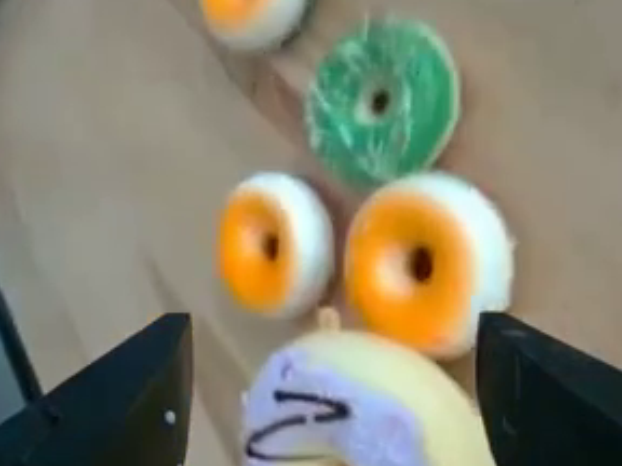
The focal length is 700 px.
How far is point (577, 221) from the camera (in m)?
0.171
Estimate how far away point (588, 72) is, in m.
0.170
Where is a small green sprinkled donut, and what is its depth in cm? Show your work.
Position in the image: (385, 85)
Edge pixels: (383, 18), (383, 182)
Size in the image = 182 - 18 = 164 px
Real size ≈ 4.7 cm
Distance from the camera = focal length · real size / size in the image = 700 · 4.7 / 164 = 20.1 cm
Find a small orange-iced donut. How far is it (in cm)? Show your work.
Position in the image: (428, 247)
Edge pixels: (352, 227), (511, 296)
Size in the image = √((511 - 352)² + (296 - 227)²) = 173 px
Real size ≈ 4.6 cm
Distance from the camera = focal length · real size / size in the image = 700 · 4.6 / 173 = 18.6 cm
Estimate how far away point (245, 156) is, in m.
0.264
